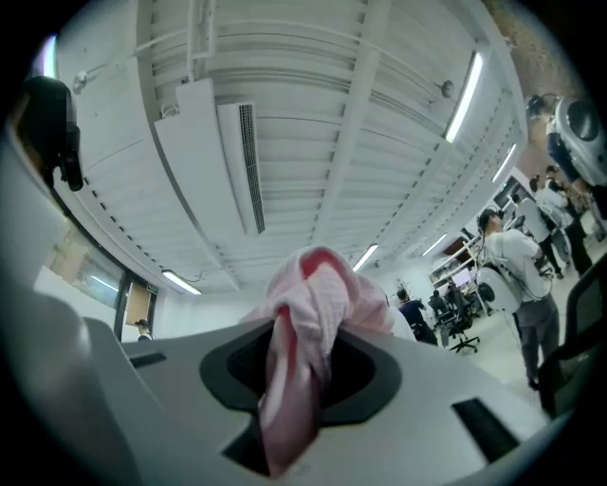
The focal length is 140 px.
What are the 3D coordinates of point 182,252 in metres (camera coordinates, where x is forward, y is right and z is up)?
(2.163, -2.188, -0.230)

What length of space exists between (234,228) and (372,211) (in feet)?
7.496

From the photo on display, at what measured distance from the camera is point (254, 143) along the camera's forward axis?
100.9 centimetres

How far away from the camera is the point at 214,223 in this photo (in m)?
1.520

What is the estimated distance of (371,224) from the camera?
2.780 meters

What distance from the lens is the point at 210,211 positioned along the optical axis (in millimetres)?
1375

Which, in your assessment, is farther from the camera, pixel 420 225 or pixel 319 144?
pixel 420 225

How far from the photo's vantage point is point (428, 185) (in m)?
1.916

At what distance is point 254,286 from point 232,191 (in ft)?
10.067

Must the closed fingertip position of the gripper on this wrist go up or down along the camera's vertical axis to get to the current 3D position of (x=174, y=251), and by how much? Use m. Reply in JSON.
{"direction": "down", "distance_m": 0.140}

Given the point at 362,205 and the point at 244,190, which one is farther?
the point at 362,205

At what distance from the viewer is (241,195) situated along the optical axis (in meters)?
1.348

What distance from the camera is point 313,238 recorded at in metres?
2.617

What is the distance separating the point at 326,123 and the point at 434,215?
12.029 feet

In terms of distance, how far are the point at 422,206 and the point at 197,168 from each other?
13.100 feet

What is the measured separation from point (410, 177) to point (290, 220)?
2126 mm

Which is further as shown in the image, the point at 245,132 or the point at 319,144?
the point at 319,144

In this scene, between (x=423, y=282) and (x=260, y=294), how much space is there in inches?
205.41

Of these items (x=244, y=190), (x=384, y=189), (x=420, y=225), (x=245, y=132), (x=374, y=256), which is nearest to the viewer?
(x=245, y=132)

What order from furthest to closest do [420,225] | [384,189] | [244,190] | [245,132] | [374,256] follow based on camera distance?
[374,256]
[420,225]
[384,189]
[244,190]
[245,132]

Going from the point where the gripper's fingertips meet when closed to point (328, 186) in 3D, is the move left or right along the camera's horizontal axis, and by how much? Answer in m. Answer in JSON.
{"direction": "right", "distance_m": 0.346}

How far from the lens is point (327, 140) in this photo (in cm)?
133.0

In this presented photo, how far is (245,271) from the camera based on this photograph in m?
3.189

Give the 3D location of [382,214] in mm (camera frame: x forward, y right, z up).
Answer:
(2575, 1583, 519)

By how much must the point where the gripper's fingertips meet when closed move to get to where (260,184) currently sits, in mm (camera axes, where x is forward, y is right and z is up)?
(1218, -405, 602)

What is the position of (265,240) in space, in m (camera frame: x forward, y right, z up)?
(2.453, -0.650, -0.004)

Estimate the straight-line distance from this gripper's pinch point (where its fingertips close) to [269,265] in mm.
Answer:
3198
